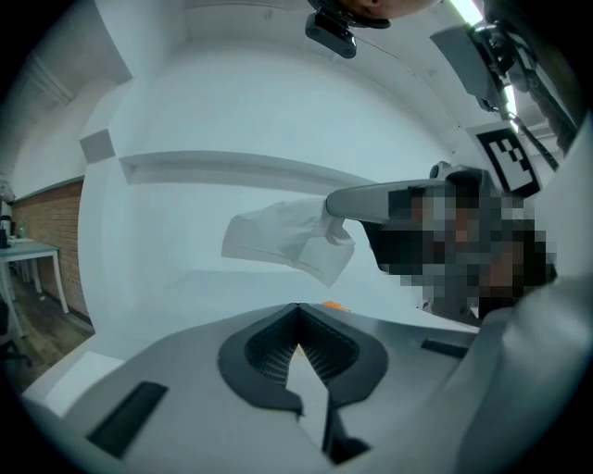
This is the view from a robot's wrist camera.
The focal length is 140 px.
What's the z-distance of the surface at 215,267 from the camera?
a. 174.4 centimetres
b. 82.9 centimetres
b
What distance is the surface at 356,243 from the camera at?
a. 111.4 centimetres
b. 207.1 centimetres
a
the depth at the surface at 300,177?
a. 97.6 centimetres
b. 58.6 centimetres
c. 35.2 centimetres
a
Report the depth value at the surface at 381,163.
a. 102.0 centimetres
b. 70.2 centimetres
a
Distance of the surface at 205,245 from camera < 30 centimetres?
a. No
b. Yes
a
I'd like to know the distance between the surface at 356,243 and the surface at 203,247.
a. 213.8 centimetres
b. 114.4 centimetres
b
